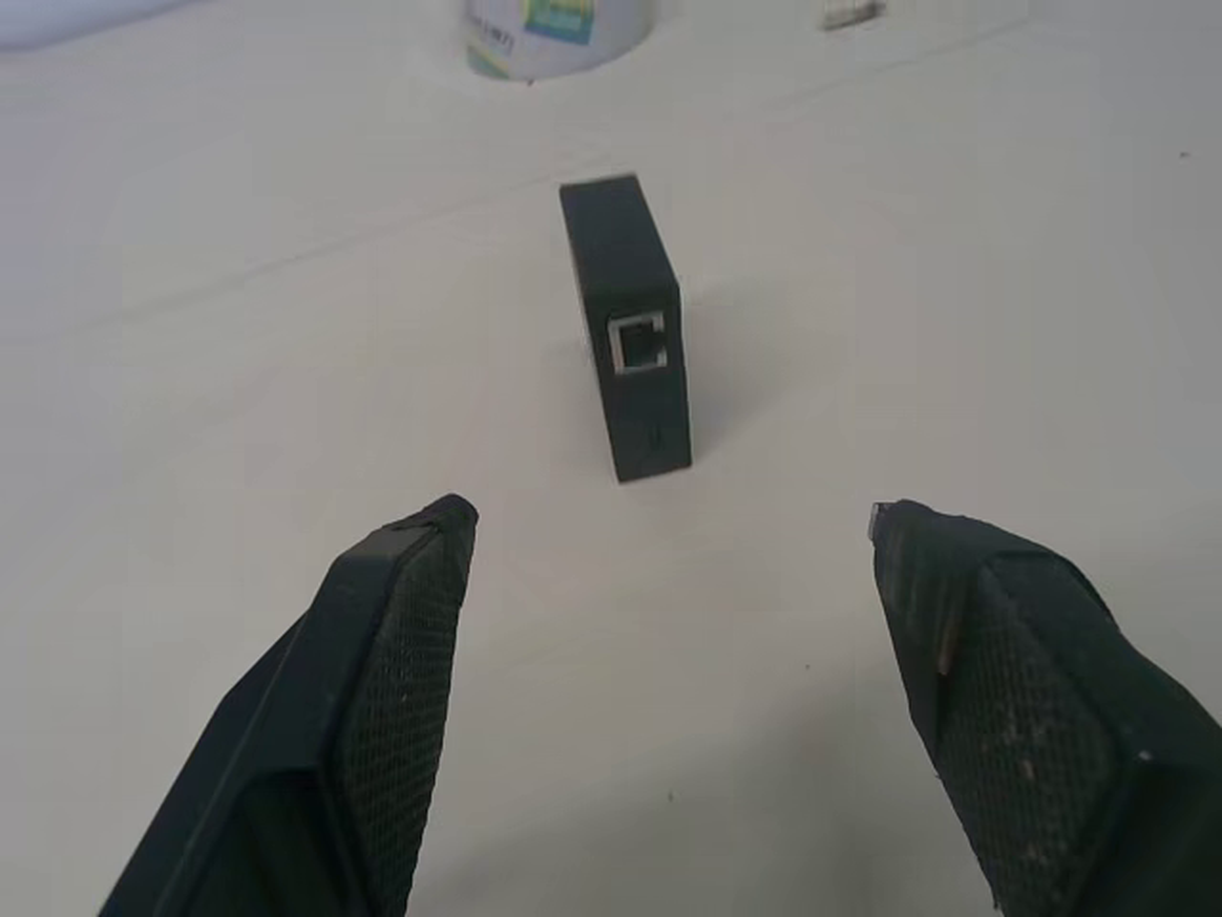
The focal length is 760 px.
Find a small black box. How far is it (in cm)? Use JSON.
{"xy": [625, 277], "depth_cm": 14.4}
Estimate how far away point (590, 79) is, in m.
0.326
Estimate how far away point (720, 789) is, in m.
0.094
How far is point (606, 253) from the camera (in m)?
0.150
